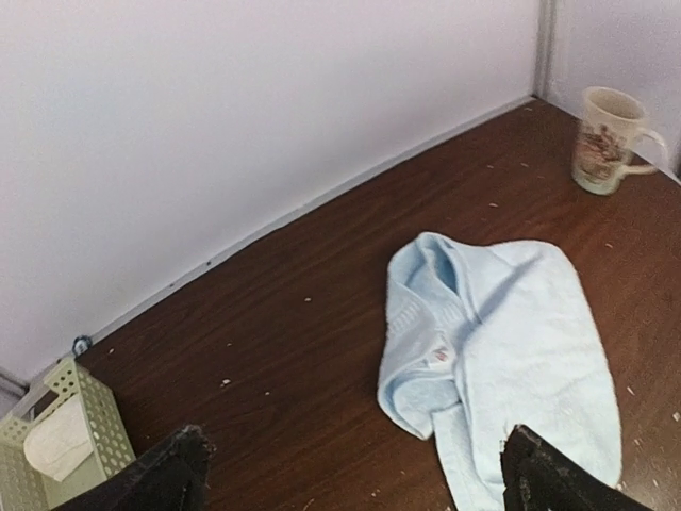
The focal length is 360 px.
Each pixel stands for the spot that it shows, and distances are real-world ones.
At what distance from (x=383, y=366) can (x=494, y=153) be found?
391mm

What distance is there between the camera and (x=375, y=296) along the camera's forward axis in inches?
16.27

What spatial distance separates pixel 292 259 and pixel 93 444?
333 mm

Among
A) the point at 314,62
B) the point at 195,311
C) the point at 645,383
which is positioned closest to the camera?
the point at 645,383

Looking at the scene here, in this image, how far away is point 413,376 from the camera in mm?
316

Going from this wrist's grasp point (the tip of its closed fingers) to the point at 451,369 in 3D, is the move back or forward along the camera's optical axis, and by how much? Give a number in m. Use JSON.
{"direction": "forward", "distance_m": 0.228}

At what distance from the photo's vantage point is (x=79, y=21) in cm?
23.4

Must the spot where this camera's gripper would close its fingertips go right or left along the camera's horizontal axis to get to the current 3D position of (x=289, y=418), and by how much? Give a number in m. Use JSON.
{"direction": "left", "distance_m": 0.062}

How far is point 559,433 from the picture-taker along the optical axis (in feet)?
0.86

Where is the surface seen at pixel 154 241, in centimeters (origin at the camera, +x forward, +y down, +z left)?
(45.4, -3.5, 27.4)

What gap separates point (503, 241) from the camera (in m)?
0.42

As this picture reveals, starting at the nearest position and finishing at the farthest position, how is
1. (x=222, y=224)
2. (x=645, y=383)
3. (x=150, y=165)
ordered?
(x=645, y=383) < (x=150, y=165) < (x=222, y=224)

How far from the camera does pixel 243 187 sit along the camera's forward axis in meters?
0.48

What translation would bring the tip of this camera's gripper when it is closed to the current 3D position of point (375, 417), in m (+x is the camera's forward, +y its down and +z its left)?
(0.235, 0.095, -0.024)

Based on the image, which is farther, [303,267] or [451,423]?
[303,267]

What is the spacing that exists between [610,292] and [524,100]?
1.578 ft

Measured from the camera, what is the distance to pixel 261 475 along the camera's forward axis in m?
0.31

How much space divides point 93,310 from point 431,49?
0.67 metres

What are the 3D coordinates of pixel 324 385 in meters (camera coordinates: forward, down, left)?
(0.358, 0.124, 0.026)

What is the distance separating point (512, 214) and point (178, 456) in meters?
0.47

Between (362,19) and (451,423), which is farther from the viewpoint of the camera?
(362,19)

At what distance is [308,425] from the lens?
1.098 feet

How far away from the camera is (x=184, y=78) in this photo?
0.34 m

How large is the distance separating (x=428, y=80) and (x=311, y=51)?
213 millimetres

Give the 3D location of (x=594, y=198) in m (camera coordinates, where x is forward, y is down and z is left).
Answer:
(0.436, -0.099, -0.359)

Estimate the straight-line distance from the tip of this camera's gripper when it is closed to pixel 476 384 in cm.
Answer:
24.5

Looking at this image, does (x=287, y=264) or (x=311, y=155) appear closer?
(x=287, y=264)
